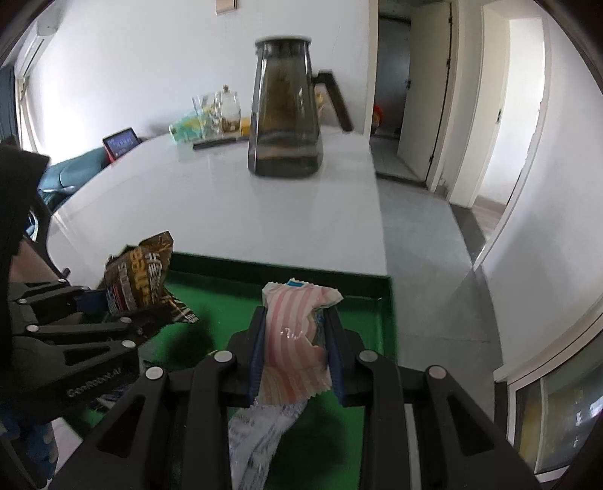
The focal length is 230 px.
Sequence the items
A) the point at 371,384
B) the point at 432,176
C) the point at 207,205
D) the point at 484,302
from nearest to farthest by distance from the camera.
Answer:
the point at 371,384 → the point at 207,205 → the point at 484,302 → the point at 432,176

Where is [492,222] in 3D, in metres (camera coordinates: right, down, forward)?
(1.886, -0.286, 1.601)

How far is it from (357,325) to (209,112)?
0.66 metres

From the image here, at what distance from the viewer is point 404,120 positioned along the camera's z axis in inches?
83.78

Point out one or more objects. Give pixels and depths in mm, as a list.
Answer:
- pink striped packet [298, 332]: 102 mm

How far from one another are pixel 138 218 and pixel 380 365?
402 millimetres

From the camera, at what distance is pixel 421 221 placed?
5.156ft

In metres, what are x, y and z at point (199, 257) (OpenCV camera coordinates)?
(-0.096, 0.005, 0.220)

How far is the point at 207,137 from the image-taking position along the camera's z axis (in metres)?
0.58

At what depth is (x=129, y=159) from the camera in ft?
1.86

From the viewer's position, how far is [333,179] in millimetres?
386

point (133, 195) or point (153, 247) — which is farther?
point (133, 195)

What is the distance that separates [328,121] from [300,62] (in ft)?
1.31

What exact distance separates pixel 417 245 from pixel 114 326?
5.219ft

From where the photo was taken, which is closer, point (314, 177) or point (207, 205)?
point (207, 205)

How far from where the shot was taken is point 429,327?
977 millimetres

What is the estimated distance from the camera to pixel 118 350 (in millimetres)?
77

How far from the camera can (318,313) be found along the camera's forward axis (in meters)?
0.11
